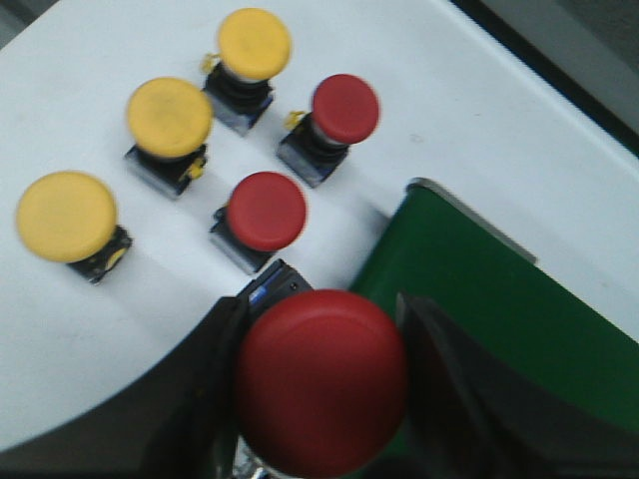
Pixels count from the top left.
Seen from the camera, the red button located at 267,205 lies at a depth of 0.23m.
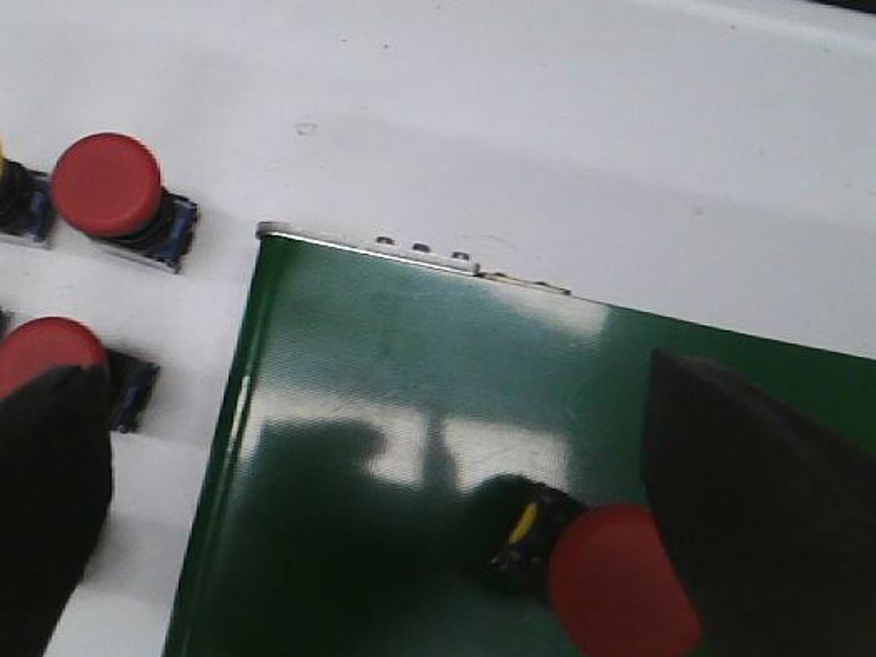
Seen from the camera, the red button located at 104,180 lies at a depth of 0.29m.
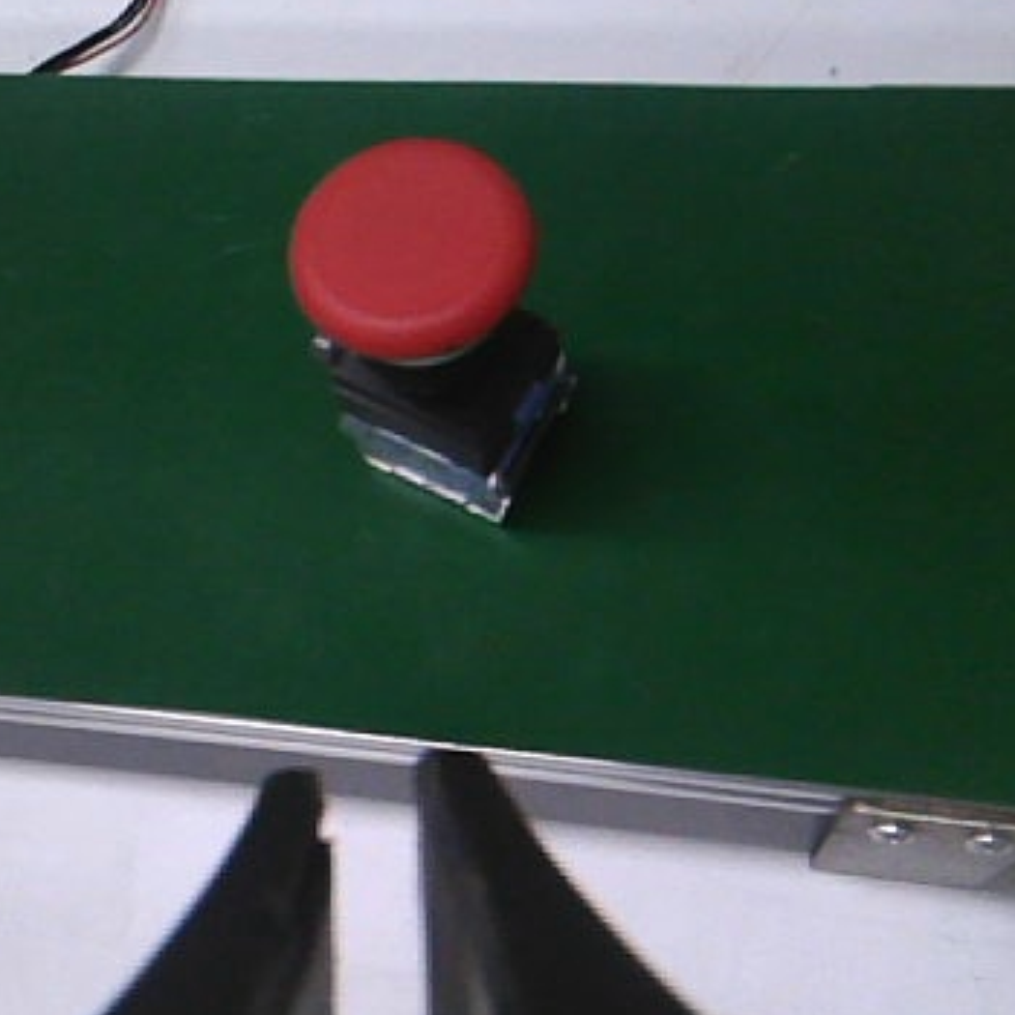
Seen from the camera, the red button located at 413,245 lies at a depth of 0.21m.
